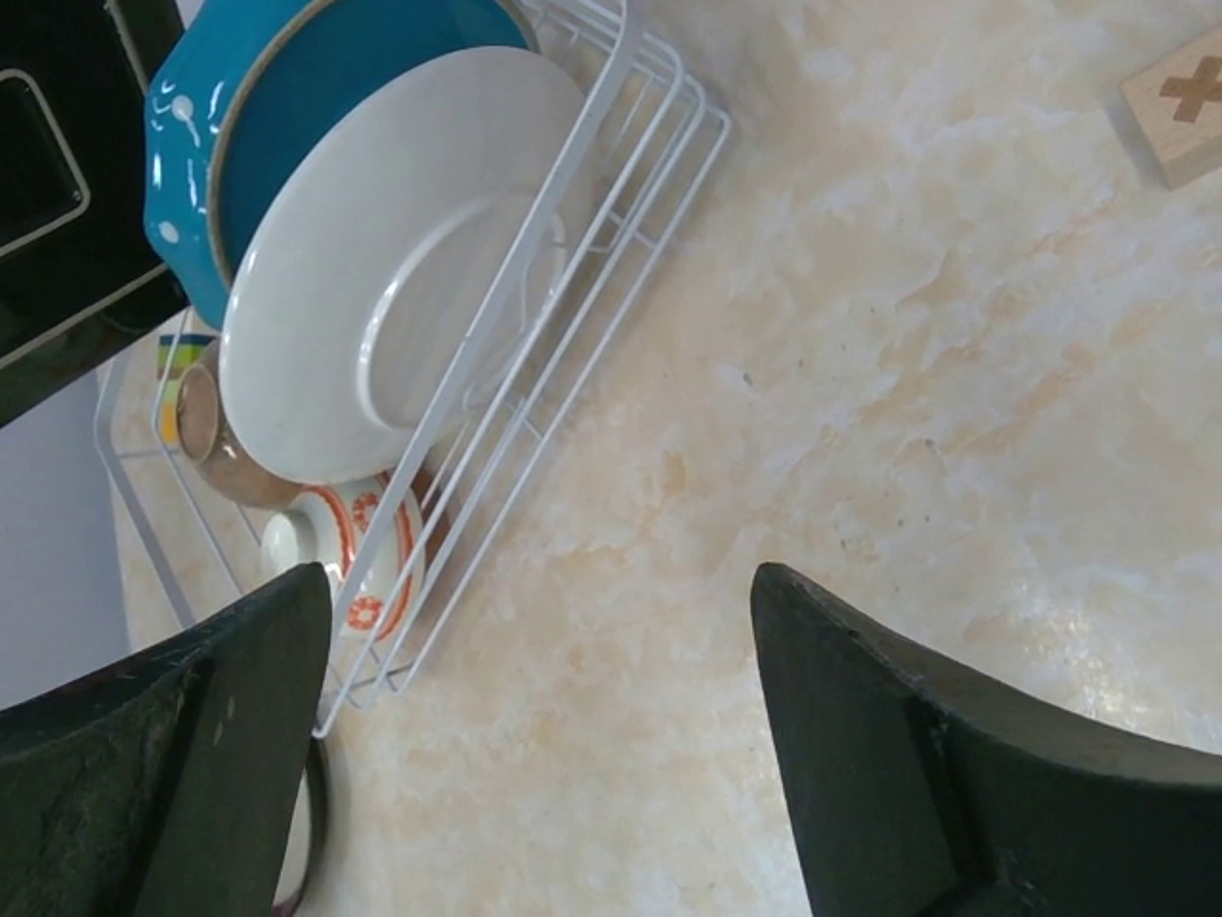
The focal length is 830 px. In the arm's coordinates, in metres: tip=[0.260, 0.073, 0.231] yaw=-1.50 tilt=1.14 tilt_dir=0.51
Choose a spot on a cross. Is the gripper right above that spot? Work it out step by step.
Cross: pixel (1196, 86)
Spot straight below the gripper: (948, 561)
Offset right in the image ~ 0.087 m
Offset up in the image ~ 0.138 m
Image right, in the arm's axes = (cos(yaw), sin(yaw)) = (cos(-1.50), sin(-1.50)) = (0.071, -0.997)
Image up, in the arm's axes = (-sin(yaw), cos(yaw)) = (0.997, 0.071)
Move = offset right * image right + offset up * image up = 0.087 * (0.071, -0.997) + 0.138 * (0.997, 0.071) = (0.144, -0.077) m
Target = tip + move = (0.260, 0.073) + (0.144, -0.077) = (0.404, -0.004) m
Length of the move = sqrt(0.144**2 + (-0.077)**2) = 0.163 m
Lined up (within 0.02 m)? 0.163 >= 0.02, so no
